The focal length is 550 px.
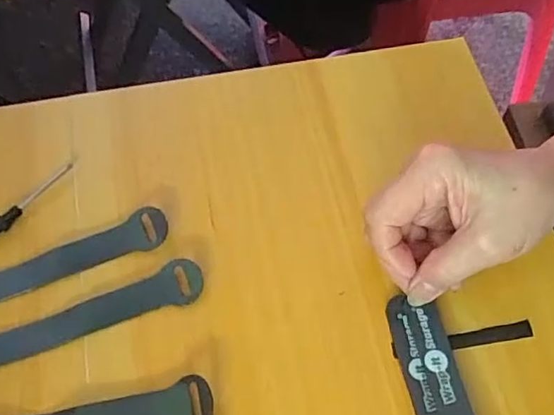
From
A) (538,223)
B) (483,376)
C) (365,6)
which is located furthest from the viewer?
(365,6)

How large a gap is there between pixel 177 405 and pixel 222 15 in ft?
3.56

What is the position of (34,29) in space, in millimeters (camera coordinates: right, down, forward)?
(-467, -341, 1139)

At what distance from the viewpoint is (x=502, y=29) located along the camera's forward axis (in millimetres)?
1248

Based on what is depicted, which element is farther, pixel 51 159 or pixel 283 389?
pixel 51 159

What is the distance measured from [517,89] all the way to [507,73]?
9.10 inches

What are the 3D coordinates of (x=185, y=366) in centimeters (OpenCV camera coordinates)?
(-5.0, 9.0, 30.6)

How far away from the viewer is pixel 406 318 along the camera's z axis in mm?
312

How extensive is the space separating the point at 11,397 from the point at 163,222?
12.7 centimetres

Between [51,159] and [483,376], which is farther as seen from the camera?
[51,159]

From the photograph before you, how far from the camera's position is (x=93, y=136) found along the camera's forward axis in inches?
15.27

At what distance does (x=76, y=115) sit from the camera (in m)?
0.40

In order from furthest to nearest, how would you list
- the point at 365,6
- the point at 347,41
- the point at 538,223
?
the point at 347,41, the point at 365,6, the point at 538,223

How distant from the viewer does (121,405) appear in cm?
29.4

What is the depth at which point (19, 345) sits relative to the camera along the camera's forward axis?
31.6 centimetres

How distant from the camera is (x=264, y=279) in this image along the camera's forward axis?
33.2 centimetres

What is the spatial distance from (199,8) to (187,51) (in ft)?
0.39

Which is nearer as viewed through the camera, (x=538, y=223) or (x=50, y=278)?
(x=538, y=223)

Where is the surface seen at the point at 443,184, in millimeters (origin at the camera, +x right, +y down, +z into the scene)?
(85, -11, 275)

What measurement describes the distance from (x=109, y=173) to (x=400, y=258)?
0.653ft

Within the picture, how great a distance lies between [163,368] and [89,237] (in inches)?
3.84

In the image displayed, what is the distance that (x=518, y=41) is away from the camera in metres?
1.25

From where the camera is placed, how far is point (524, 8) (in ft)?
2.83
